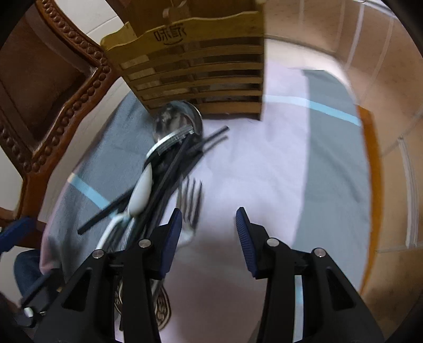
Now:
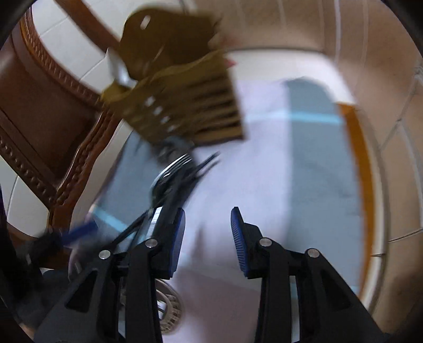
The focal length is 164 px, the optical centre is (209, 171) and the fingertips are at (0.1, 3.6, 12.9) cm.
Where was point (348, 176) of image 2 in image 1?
[363, 181]
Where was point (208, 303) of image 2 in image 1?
[202, 303]
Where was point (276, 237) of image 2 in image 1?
[283, 232]
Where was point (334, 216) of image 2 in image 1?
[344, 218]
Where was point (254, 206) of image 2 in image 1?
[263, 195]
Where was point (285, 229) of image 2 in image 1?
[294, 225]
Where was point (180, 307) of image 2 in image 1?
[167, 304]
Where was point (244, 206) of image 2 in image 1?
[252, 193]
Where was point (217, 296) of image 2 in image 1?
[213, 296]
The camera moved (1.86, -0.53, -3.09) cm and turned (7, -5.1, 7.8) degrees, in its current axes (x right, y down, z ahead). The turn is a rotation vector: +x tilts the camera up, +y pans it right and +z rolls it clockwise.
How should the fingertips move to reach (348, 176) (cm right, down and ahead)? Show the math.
In image 1: (363, 181)
Lens distortion: too large to triangulate
Depth ≈ 13.2 cm
Right of the camera ≈ 15.5 cm
Down from the camera ≈ 0.6 cm
Offset = (right, down, depth) − fingertips = (15.5, 0.6, 13.2) − (0.1, 3.6, 12.9) = (15.4, -3.0, 0.3) cm
Is that point where the fingertips would close? no
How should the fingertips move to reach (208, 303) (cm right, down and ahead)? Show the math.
In image 1: (202, 303)
Lens distortion: large, but it mostly cancels out here
With the camera's turn undone = (202, 303) rotated by (-7, 5.1, -7.8) degrees = (238, 339)
Disparity in y = 339 − 303 = 36 px
Pixels from centre = 339 − 171 = 168 px
Depth = (focal length × move down − pixels from centre × move ahead) / disparity = (164 × (-0.53) − 168 × (-3.09)) / 36 = (-86.92 − (-519.12)) / 36 = 432.2 / 36 = 12.0 cm
Right of the camera ≈ -0.1 cm
Down from the camera ≈ 12.8 cm
Offset = (right, down, depth) − fingertips = (-0.1, 12.8, 12.0) − (0.1, 3.6, 12.9) = (-0.2, 9.2, -0.9) cm
Is that point where the fingertips would close? no
